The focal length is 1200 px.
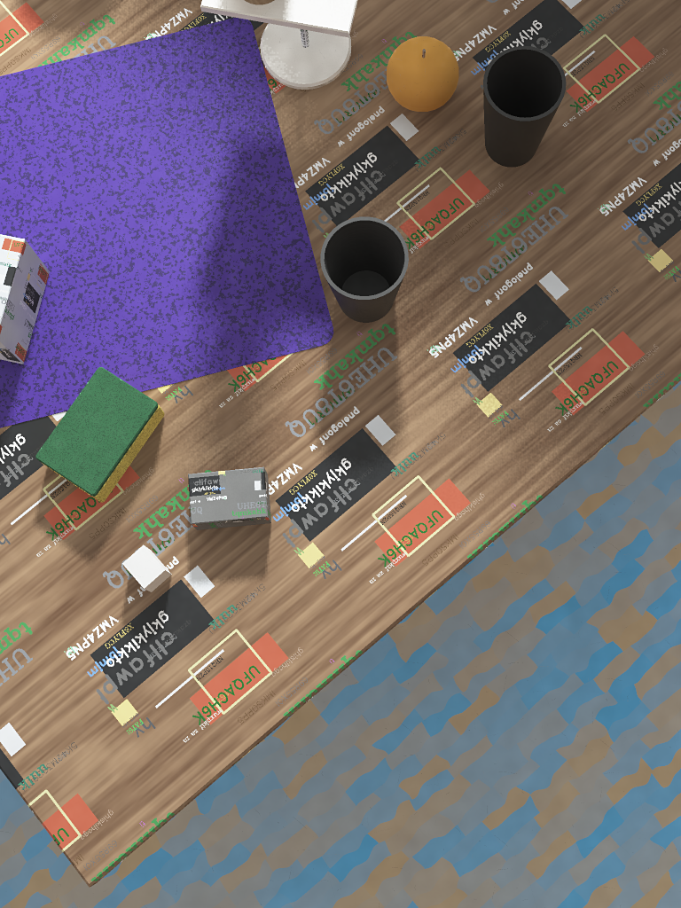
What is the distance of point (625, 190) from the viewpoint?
40.92 inches

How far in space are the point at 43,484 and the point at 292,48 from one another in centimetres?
44.4

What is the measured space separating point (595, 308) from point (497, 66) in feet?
0.707

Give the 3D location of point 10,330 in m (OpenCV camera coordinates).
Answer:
(-0.269, -0.101, 0.978)

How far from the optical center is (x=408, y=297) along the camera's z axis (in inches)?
40.39

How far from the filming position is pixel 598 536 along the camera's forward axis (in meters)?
1.611

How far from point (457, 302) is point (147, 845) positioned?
89.3 centimetres

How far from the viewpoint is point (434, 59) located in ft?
3.312

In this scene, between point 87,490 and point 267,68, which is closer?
point 87,490

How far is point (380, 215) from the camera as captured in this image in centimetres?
104.2

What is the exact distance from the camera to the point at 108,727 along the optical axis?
95.9 centimetres

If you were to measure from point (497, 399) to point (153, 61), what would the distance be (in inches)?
17.17

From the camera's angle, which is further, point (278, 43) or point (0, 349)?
point (278, 43)

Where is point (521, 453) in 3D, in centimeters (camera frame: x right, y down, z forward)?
(15.0, 0.0, 99.4)

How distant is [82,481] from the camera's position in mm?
965

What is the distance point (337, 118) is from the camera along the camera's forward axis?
3.488 ft
